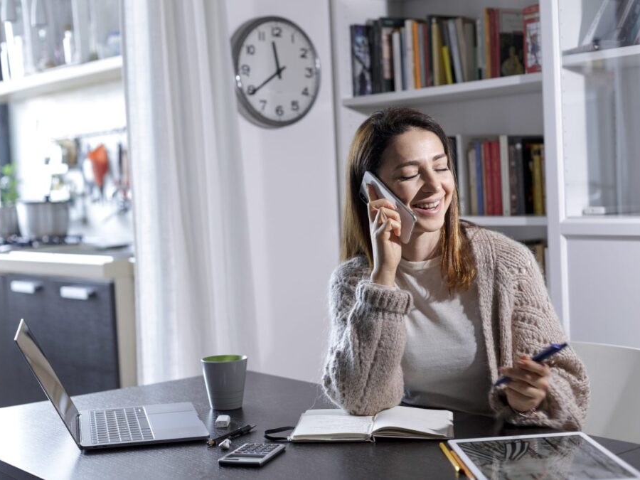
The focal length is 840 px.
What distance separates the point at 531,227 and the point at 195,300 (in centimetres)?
130

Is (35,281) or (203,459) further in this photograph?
(35,281)

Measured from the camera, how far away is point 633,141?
8.48 ft

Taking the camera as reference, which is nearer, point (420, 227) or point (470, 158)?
point (420, 227)

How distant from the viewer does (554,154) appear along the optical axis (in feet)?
8.84

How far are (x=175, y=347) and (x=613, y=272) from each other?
1.44 meters

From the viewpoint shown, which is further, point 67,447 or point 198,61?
point 198,61

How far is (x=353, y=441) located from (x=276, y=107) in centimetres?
206

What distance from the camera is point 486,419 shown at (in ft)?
4.46

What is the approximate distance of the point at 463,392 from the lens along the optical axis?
61.6 inches

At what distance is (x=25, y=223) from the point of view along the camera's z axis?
3.86 meters

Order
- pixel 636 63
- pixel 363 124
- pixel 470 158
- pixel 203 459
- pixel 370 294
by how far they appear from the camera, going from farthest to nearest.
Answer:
pixel 470 158
pixel 636 63
pixel 363 124
pixel 370 294
pixel 203 459

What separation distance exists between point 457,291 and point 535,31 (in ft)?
5.08

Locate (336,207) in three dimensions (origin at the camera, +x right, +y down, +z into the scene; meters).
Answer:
(0.07, -0.13, 3.39)

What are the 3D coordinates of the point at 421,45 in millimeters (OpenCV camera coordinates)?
(388, -744, 3239)

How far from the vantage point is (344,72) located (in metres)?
3.35

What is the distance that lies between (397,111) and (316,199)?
1.62 m

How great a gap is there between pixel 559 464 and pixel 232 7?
2.34m

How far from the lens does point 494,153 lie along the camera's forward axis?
304cm

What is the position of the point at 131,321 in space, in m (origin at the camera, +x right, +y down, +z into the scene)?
(-0.65, 0.28, 2.90)

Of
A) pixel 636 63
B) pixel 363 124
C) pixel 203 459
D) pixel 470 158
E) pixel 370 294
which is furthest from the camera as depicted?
pixel 470 158

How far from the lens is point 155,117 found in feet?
9.24

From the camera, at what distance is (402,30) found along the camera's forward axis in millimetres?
3273
